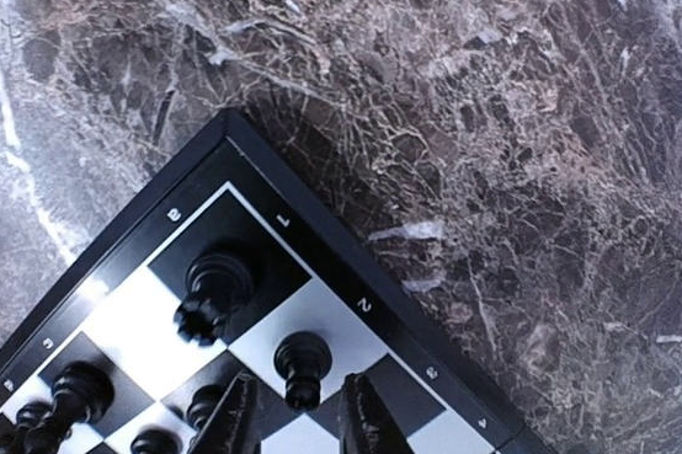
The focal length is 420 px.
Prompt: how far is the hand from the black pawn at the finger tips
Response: 0.8 centimetres

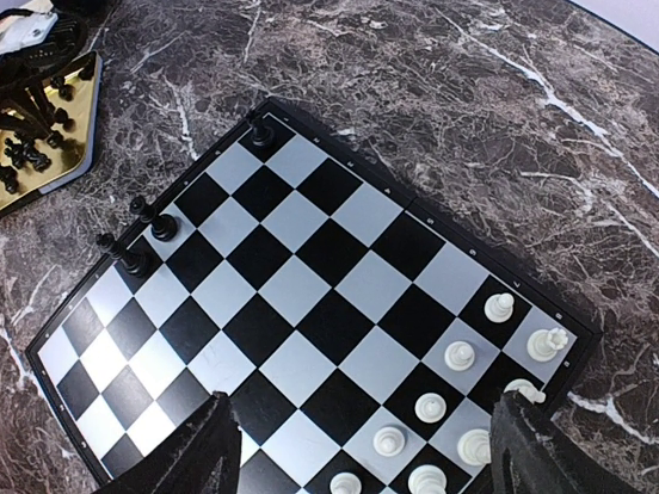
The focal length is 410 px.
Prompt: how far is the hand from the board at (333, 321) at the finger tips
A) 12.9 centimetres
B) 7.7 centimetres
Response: A

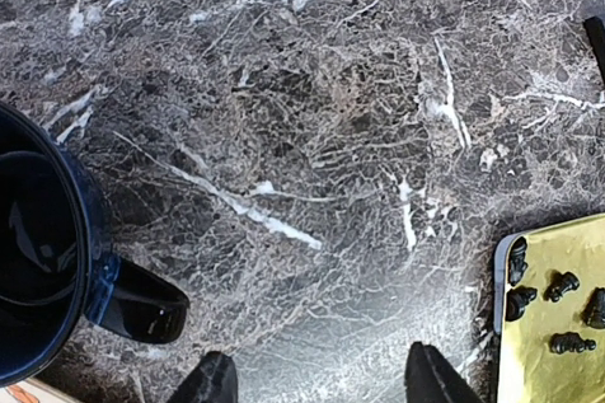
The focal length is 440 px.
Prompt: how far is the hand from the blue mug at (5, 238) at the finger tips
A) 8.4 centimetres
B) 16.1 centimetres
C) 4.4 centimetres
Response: B

